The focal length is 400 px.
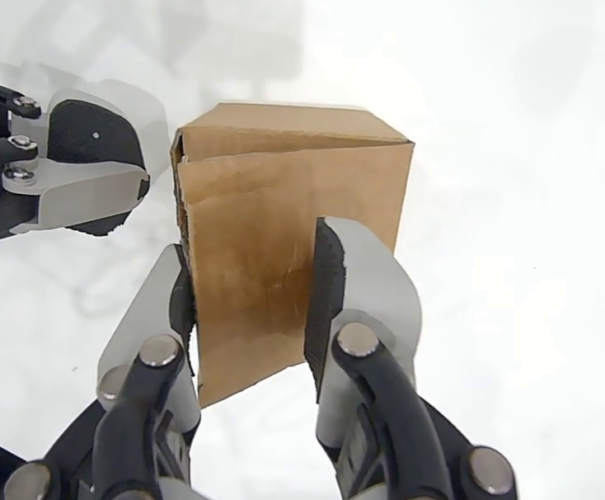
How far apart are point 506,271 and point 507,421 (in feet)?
0.445

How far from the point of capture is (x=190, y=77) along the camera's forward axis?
0.197m

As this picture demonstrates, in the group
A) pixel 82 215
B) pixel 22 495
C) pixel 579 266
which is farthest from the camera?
pixel 579 266

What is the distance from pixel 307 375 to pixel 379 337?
0.208 metres

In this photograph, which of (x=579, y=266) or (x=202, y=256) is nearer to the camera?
(x=202, y=256)

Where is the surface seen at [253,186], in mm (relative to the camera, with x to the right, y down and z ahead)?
(-15, -17, 110)

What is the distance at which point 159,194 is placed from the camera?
22.4 cm

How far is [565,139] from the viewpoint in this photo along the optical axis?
0.212m

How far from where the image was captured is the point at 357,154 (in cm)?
11.5

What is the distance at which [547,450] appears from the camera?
31.9cm

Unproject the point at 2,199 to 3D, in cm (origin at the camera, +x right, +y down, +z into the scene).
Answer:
(-9.7, -1.6, 12.2)

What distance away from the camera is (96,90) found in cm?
19.9

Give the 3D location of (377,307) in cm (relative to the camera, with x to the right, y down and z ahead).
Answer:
(1.6, 1.3, 9.1)

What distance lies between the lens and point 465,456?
73mm

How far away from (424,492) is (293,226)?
0.076m

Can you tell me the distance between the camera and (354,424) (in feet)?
0.278

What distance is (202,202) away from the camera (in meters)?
0.108

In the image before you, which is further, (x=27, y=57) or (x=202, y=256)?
(x=27, y=57)

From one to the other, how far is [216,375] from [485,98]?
186 millimetres

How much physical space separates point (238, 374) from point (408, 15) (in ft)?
0.583

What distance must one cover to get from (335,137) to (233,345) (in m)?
0.072

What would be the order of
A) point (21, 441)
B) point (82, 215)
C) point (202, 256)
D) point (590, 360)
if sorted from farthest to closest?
point (21, 441) > point (590, 360) > point (82, 215) > point (202, 256)

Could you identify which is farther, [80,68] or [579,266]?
[579,266]
